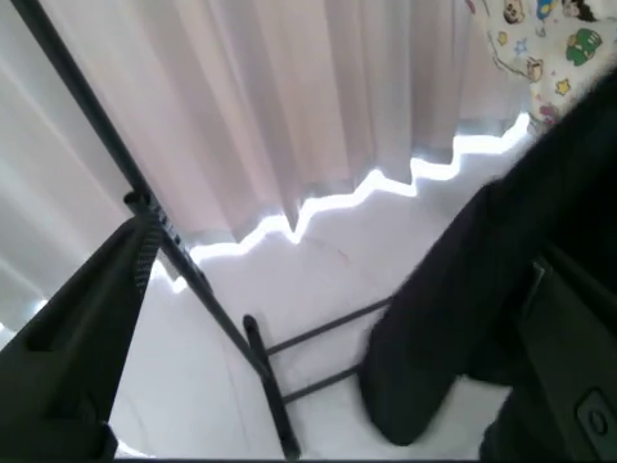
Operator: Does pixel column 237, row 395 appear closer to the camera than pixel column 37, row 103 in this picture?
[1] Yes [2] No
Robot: 2
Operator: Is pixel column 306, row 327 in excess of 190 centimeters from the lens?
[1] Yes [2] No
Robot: 2
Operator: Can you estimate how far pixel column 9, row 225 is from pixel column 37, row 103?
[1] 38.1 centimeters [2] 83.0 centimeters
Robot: 1
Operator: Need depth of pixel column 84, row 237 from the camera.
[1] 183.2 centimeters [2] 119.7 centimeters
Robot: 2
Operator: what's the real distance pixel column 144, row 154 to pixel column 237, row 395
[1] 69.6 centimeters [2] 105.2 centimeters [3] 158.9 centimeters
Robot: 1
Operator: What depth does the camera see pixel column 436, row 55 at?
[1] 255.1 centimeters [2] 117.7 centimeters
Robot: 2
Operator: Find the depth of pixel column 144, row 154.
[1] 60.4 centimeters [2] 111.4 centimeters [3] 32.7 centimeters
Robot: 2
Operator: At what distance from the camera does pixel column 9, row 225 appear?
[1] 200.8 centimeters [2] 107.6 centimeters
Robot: 2
